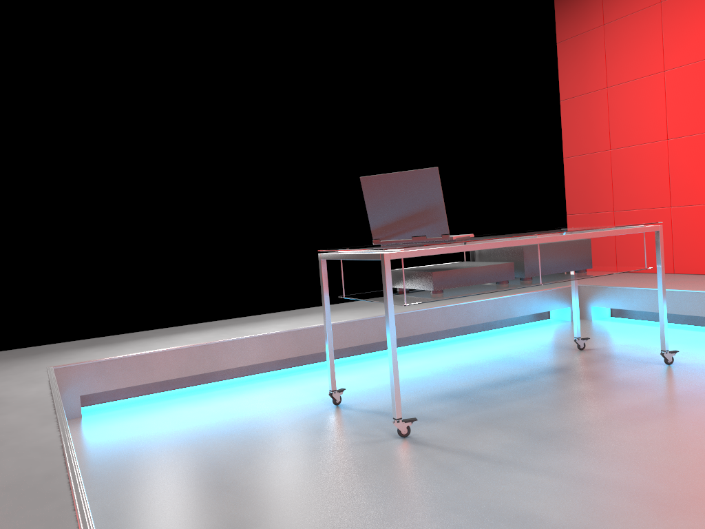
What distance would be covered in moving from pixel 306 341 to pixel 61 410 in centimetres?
154

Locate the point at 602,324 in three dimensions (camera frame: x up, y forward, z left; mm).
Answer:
(-404, 4140, -1697)

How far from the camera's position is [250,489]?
1.87m

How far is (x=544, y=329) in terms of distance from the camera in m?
4.10

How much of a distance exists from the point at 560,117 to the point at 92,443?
4570 mm

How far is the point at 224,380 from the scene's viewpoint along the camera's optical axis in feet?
11.0

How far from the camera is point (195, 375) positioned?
3.28 meters

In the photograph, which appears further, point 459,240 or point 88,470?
point 459,240

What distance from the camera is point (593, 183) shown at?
16.9 ft

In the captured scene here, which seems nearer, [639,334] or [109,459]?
[109,459]

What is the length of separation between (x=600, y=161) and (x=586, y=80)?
691 mm

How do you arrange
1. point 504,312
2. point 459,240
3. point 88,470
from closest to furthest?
point 88,470 < point 459,240 < point 504,312

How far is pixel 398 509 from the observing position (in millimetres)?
1660

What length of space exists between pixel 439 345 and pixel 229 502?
2.26 metres

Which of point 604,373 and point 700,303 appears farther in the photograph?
point 700,303

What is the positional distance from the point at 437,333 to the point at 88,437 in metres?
2.26

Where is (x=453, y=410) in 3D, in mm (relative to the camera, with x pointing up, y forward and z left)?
(-596, 2489, -411)

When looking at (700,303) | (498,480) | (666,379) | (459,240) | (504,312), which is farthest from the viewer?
(504,312)

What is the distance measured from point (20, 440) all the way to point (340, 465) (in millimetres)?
953

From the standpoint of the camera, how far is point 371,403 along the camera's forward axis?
8.82 ft

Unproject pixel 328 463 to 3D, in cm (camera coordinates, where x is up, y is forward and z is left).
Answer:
(-66, 203, 8)

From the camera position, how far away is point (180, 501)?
1.82 metres

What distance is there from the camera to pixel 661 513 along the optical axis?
5.01 ft
